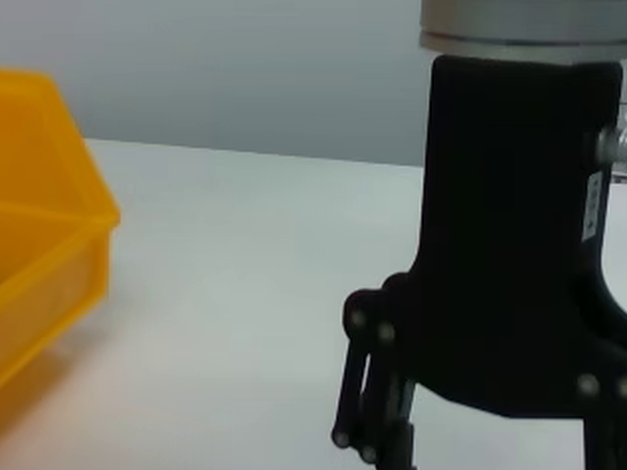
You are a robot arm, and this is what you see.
| the surface at <264, 295> distance from viewpoint | 60.7 centimetres |
| distance between the surface at <86, 32> and the surface at <74, 83> | 4.1 centimetres |
| which nearer the surface at <74, 83> or the surface at <509, 455> | the surface at <509, 455> |
| the surface at <244, 378> distance from viewpoint | 52.0 centimetres |
| the surface at <86, 32> depth (from camera) | 89.2 centimetres |
| the surface at <285, 295> camera depth | 60.8 centimetres |
| the surface at <281, 395> camera depth | 50.6 centimetres |
